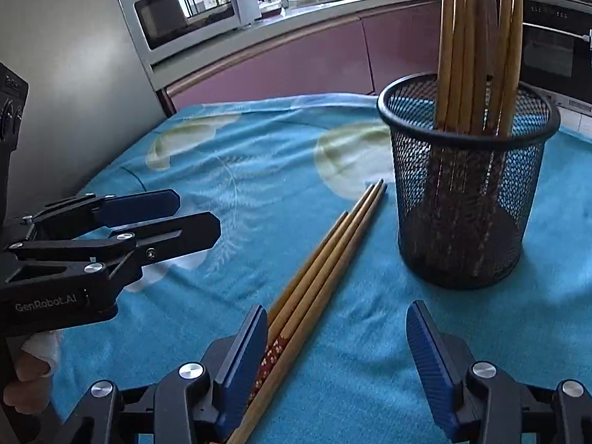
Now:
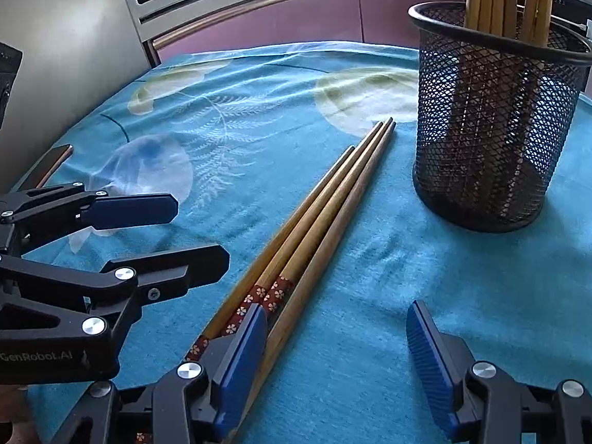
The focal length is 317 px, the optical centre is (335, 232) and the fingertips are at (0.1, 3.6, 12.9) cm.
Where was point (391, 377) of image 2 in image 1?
[367, 417]
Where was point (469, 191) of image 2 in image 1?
[443, 255]
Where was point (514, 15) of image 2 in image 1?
[485, 83]
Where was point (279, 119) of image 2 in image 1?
[283, 182]
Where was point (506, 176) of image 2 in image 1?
[477, 239]
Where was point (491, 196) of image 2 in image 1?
[463, 258]
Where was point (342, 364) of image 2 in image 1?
[328, 406]
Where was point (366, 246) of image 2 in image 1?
[353, 307]
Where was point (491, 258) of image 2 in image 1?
[462, 315]
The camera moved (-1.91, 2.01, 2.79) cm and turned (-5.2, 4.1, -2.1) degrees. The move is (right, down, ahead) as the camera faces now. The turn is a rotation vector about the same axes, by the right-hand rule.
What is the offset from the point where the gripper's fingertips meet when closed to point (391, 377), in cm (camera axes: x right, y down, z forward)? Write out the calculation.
In image 1: (367, 417)
Lens distortion: large, but it mostly cancels out here
Corrected for the turn = (367, 417) rotated by (5.2, -4.1, 2.1) degrees = (337, 380)
Shift in x = 337 - 391 = -54 px
Pixels from centre = 337 - 335 = 2 px
Depth = (focal length * move right - pixels from centre * move ahead) / shift = (317 * (-1.91) - 2 * 2.79) / (-54) = (-605.47 - 5.58) / (-54) = -611.05 / (-54) = 11.3 cm
Right of the camera ~ 2.2 cm
Down from the camera ~ 5.6 cm
From the fingertips = (right, down, depth) - fingertips = (2.2, 5.6, 11.3) - (0.1, 3.6, 12.9) = (2.1, 2.0, -1.6) cm
Is that point where the fingertips would close? maybe
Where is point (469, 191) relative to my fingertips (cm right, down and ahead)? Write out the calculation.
In image 1: (443, 255)
Lens distortion: too large to triangulate
Depth by eye ~ 14.2 cm
Right of the camera ~ 6.4 cm
Down from the camera ~ -2.0 cm
From the fingertips = (right, down, depth) - fingertips = (6.4, -2.0, 14.2) - (0.1, 3.6, 12.9) = (6.3, -5.6, 1.3) cm
Is that point where the fingertips would close? no
